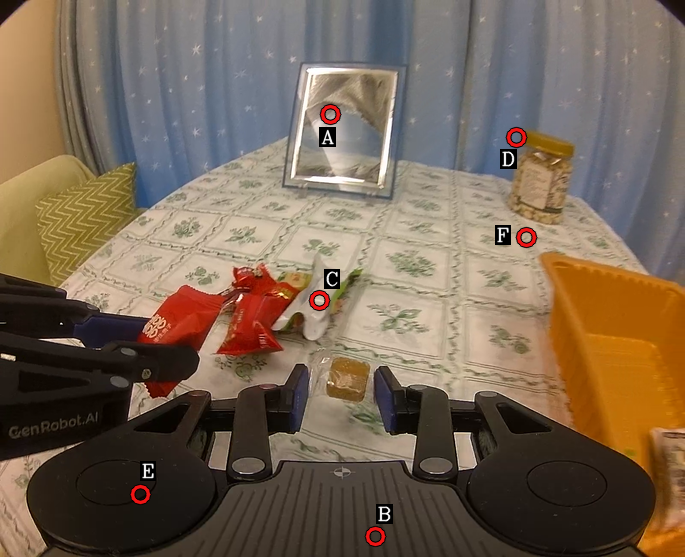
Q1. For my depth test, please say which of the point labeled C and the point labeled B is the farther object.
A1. the point labeled C

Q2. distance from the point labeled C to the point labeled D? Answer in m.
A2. 0.69 meters

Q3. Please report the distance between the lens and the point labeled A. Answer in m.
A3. 0.43 meters

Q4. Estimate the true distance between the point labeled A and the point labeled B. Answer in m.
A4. 0.50 meters

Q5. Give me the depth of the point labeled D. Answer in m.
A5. 0.62 meters

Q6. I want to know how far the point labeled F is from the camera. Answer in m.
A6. 0.39 meters

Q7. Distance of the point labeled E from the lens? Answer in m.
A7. 0.04 meters

